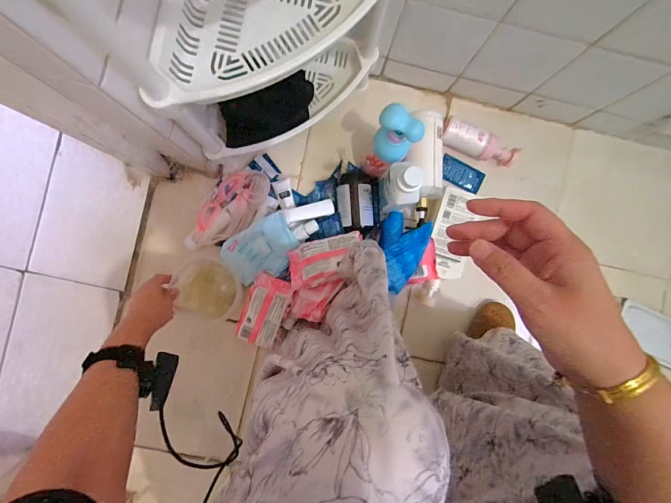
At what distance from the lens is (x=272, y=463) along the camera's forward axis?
0.232m

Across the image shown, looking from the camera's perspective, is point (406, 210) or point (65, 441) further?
point (406, 210)

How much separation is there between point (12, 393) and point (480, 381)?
969mm

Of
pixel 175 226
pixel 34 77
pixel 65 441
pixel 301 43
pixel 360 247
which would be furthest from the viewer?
pixel 175 226

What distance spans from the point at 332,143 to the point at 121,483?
67.3 cm

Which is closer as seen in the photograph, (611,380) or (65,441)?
(611,380)

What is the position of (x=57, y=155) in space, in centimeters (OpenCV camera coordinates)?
(-59.6, -20.6, 69.6)

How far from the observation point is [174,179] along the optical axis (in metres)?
0.718

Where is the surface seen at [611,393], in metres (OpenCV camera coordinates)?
(0.174, 0.089, 0.204)

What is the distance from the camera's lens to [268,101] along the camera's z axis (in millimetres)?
608

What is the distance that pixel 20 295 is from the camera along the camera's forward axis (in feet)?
2.302

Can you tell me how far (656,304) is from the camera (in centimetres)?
83.0

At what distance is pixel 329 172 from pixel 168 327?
49.0cm

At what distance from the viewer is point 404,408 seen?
225 millimetres

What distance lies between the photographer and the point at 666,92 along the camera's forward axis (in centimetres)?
63.0

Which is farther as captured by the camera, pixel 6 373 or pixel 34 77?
pixel 6 373

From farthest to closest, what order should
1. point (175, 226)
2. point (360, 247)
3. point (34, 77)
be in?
1. point (175, 226)
2. point (360, 247)
3. point (34, 77)

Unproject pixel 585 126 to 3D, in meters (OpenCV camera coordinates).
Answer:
(0.598, -0.298, 0.775)

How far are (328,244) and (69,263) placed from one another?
57.5cm

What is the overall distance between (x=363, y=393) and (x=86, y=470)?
11.29 inches

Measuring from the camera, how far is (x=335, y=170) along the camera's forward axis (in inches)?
28.95

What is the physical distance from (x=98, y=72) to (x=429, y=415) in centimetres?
45.0

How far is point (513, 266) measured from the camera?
226 mm
